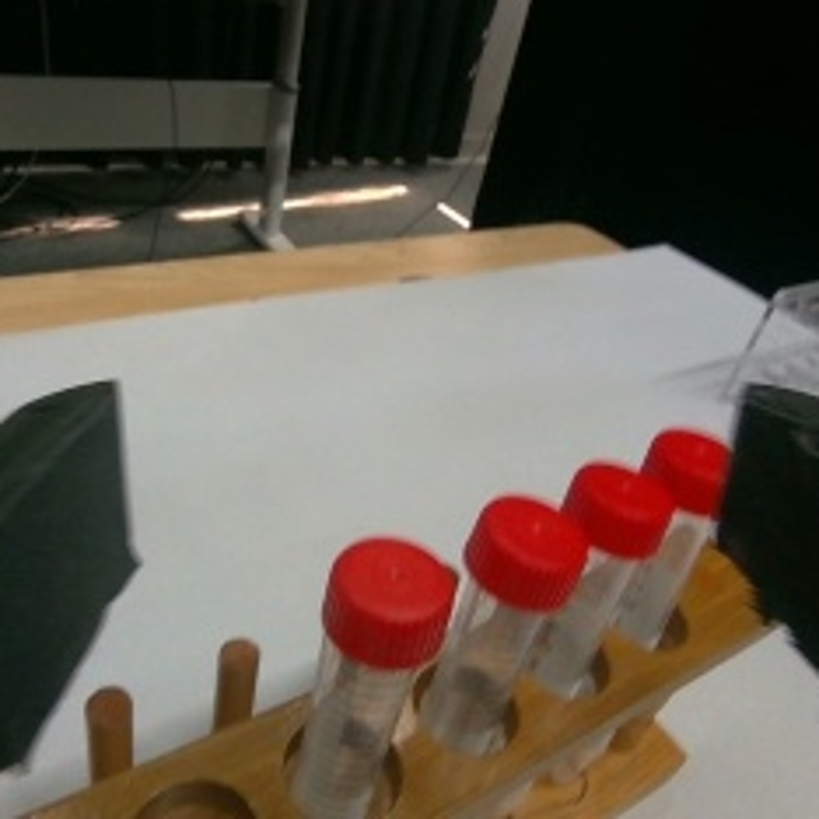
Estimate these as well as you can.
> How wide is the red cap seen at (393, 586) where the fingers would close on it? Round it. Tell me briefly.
2 centimetres wide.
